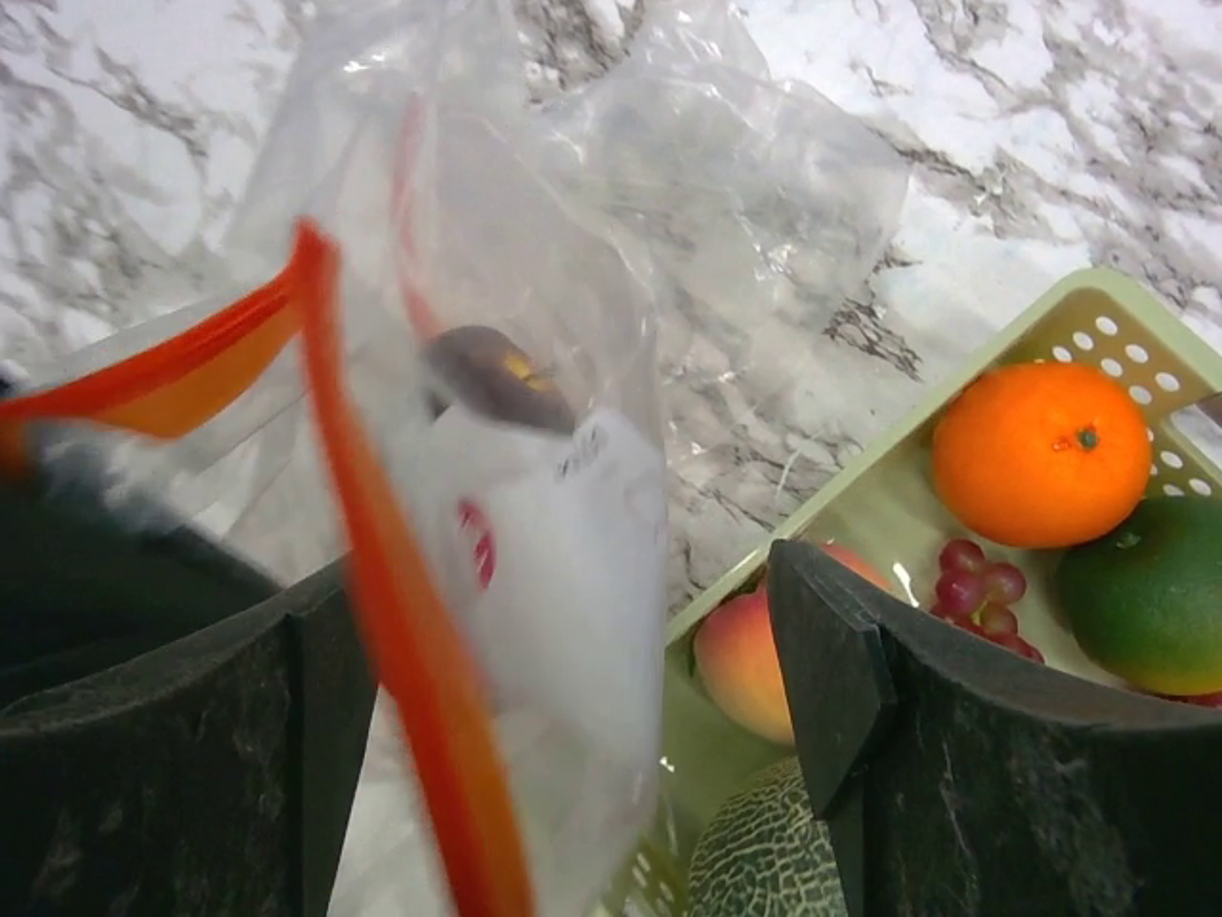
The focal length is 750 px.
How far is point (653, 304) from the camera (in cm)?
36.8
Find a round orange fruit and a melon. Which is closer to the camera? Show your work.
Round orange fruit: at (1041, 447), depth ≈ 26.8 cm
Melon: at (760, 860), depth ≈ 23.2 cm
Depths: 23.2 < 26.8
Closer: melon
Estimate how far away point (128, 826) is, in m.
0.066
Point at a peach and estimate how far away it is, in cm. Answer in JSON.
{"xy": [736, 650], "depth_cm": 28.2}
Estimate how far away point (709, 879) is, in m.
0.246
